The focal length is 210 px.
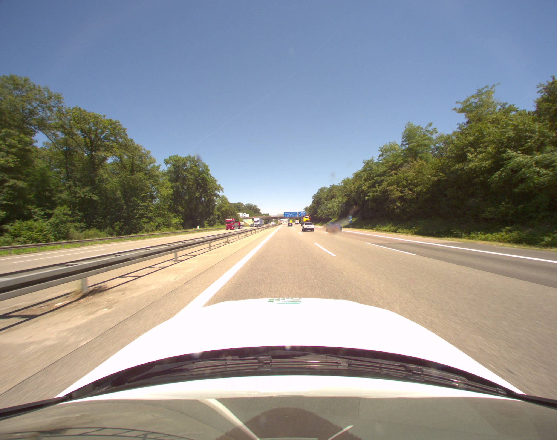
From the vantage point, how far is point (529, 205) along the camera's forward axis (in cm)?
1504

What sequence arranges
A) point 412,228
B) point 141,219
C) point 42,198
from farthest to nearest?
point 141,219
point 42,198
point 412,228

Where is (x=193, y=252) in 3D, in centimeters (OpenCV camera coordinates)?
(-504, 187, 1176)

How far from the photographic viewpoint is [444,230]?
65.5 ft

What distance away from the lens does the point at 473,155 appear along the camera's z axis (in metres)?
17.8

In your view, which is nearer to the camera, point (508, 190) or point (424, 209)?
point (508, 190)

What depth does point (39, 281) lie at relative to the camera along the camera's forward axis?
361 cm

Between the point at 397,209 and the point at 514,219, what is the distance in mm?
16032

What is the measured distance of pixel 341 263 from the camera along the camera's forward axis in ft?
25.3

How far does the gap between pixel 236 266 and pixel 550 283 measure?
847 centimetres

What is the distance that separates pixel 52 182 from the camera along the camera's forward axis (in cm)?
4457

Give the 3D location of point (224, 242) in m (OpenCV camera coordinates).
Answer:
(-4.89, 1.98, 17.70)

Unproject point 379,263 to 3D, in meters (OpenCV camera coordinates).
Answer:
(3.56, 1.62, 7.68)

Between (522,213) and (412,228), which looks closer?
(522,213)

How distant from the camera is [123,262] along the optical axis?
5.54 m

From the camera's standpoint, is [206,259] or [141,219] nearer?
[206,259]

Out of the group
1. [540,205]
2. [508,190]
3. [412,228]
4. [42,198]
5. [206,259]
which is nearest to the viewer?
[206,259]

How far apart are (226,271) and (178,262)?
3209mm

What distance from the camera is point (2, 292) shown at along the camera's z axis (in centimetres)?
313

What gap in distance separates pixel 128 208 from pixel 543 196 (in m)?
63.0

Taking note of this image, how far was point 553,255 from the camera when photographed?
898 centimetres

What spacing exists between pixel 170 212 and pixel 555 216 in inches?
3467

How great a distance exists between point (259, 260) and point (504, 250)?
12.4m
